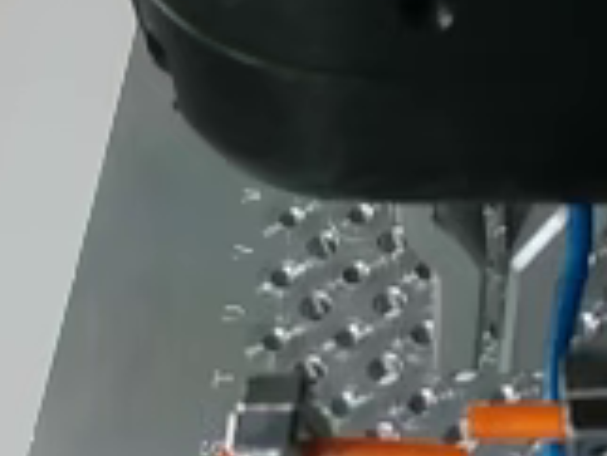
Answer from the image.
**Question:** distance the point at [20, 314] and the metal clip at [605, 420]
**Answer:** about 27.9 cm

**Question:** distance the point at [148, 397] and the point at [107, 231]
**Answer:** about 5.9 cm

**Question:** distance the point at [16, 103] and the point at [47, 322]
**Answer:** about 9.6 cm

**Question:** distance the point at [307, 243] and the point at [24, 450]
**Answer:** about 9.5 cm

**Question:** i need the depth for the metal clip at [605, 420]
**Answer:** about 8.6 cm

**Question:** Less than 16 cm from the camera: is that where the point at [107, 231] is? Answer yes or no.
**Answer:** no

